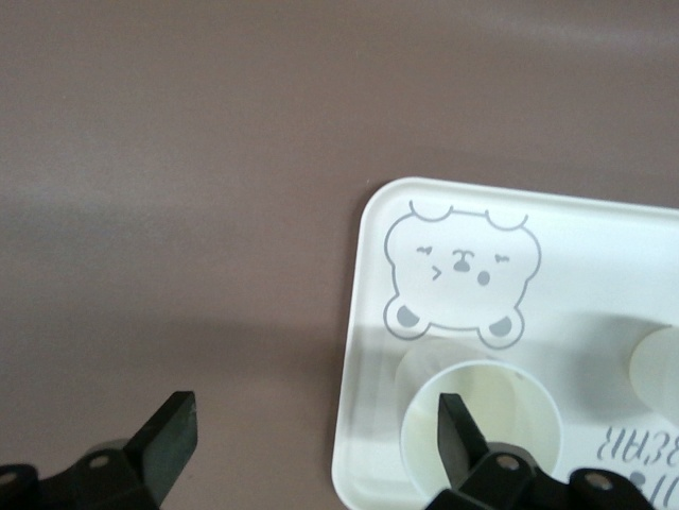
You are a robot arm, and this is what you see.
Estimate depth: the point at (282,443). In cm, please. 27.3 cm
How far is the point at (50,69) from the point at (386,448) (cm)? 32.5 cm
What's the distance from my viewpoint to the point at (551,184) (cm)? 26.9 cm
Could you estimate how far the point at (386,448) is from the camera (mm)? 269 mm
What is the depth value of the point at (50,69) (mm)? 258 mm
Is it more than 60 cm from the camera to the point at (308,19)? nope
